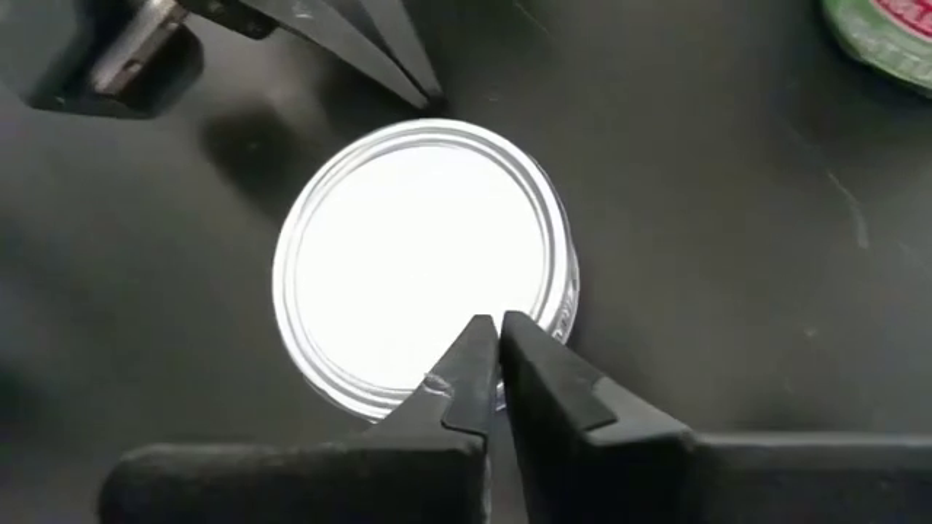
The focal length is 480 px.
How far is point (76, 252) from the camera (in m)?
0.19
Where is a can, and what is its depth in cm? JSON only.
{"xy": [425, 240], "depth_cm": 12.1}
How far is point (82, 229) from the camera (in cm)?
19.2
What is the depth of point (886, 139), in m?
0.12
